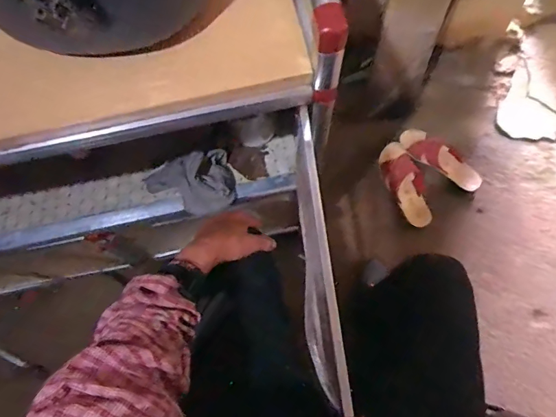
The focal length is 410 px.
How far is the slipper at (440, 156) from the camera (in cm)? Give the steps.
Edges: (400, 134), (481, 183)
True size parallel to the image plane ~ 25.6 cm
Apparent size = sqrt((481 - 400)**2 + (183 - 134)**2) = 95 px
Distance from the camera = focal length * true size / apparent size = 410 * 25.6 / 95 = 110.5 cm
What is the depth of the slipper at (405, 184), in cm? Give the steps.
Edges: (384, 147), (430, 223)
True size parallel to the image plane ~ 23.4 cm
Apparent size = sqrt((430 - 384)**2 + (223 - 147)**2) = 89 px
Distance from the camera = focal length * true size / apparent size = 410 * 23.4 / 89 = 107.8 cm
